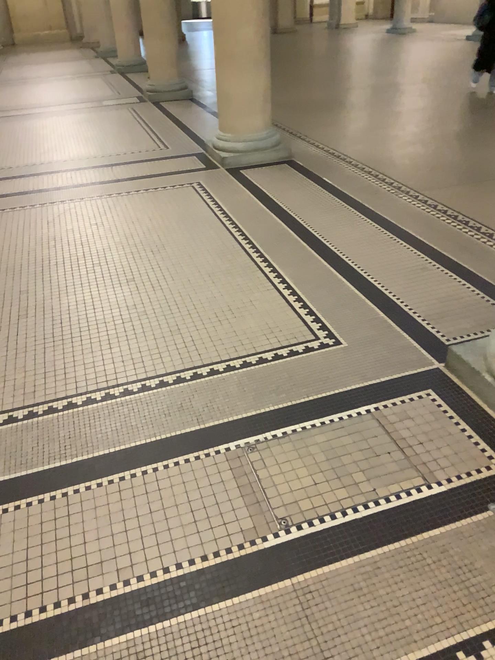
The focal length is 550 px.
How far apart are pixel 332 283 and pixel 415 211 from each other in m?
1.33

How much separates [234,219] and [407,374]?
216cm

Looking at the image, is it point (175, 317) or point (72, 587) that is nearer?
point (72, 587)

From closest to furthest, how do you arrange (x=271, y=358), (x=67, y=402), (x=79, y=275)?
(x=67, y=402), (x=271, y=358), (x=79, y=275)

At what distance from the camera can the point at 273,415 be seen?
2217 millimetres

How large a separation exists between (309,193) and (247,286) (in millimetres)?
1689

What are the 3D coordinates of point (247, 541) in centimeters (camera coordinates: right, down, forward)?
(0, 69, 172)

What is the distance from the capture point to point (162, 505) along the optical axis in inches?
73.2

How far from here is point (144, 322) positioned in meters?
2.91

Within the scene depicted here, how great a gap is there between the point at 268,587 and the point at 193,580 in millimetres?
224

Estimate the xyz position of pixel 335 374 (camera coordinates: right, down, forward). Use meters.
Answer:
(0.40, 0.23, 2.43)

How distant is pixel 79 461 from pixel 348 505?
0.99 meters

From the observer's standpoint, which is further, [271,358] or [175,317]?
[175,317]

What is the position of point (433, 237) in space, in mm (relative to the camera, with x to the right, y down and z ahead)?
(1258, -577, 3678)

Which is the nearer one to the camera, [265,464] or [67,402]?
[265,464]

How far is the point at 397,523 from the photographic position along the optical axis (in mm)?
1742

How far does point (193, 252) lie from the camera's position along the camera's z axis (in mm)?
3645

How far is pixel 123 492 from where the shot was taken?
1.91 metres

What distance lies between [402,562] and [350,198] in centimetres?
328

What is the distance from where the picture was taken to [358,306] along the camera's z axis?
2.93 meters

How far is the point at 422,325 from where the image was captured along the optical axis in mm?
2715

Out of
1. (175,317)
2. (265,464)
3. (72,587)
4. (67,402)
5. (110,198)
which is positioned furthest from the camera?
(110,198)

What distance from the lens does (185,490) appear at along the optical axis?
1914 mm
